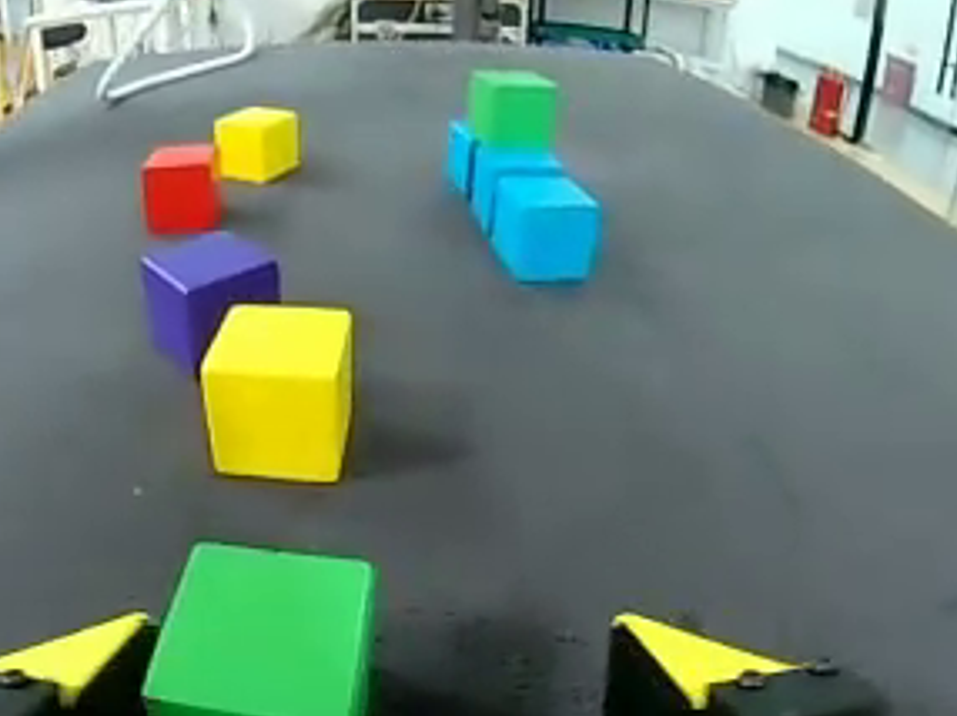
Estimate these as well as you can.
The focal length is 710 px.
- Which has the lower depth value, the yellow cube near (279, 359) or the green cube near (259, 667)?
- the green cube
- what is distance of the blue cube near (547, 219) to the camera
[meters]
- 0.24 meters
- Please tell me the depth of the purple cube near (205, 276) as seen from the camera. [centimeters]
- 18 centimeters
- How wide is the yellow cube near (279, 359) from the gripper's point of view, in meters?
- 0.03 meters
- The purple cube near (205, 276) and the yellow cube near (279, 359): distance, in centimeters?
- 5 centimeters
